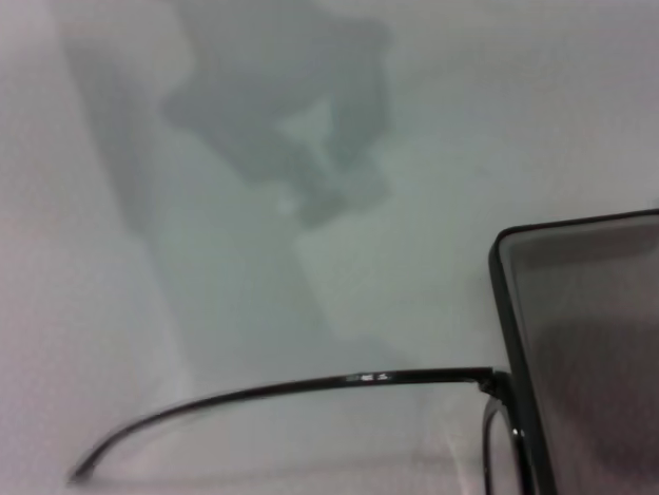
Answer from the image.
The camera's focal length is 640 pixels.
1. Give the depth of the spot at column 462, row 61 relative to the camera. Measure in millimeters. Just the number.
237
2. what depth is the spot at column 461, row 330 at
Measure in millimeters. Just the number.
206
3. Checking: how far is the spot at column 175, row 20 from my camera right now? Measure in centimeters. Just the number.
24.3
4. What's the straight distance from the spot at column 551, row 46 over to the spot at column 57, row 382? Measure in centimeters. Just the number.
20.8
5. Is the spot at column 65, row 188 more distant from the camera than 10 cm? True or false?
true
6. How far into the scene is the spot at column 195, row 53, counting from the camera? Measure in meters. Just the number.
0.239
